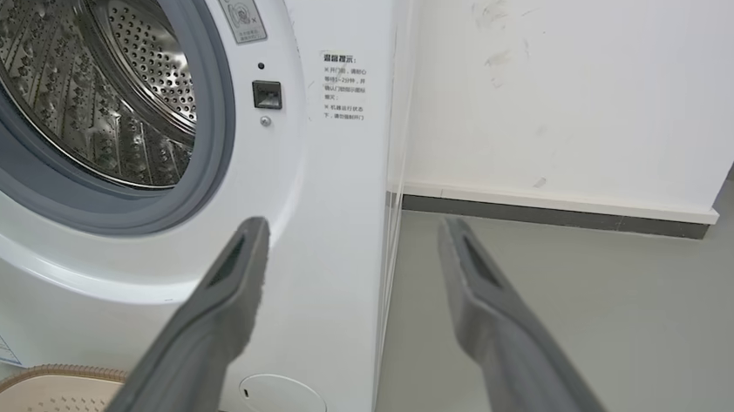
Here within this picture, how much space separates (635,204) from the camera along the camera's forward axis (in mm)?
972

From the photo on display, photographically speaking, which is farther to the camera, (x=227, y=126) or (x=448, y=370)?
(x=448, y=370)

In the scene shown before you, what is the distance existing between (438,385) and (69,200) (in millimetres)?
566

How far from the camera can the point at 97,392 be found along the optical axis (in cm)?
50.6

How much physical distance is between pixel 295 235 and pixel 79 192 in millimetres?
282

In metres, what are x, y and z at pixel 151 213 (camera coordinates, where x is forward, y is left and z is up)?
(0.423, 0.219, -0.007)

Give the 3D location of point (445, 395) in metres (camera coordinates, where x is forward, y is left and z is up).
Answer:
(0.657, -0.117, -0.288)

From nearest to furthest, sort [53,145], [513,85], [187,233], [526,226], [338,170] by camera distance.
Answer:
[338,170]
[187,233]
[53,145]
[513,85]
[526,226]

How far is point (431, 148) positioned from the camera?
98.2cm

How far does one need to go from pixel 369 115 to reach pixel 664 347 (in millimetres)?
732

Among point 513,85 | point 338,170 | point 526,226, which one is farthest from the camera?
point 526,226

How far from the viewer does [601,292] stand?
0.85 meters

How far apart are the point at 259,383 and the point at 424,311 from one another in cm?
35.9

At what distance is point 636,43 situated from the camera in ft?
2.62

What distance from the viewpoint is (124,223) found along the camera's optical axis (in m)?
0.44

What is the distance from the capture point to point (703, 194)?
0.94 m

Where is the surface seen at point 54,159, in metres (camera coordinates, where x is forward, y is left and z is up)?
(0.499, 0.382, 0.057)

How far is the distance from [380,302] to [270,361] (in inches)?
6.55

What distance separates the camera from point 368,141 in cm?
32.5

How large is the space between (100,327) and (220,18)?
42.4 centimetres

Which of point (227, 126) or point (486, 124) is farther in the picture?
point (486, 124)

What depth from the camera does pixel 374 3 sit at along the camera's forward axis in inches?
10.70

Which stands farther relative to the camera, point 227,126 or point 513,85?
point 513,85
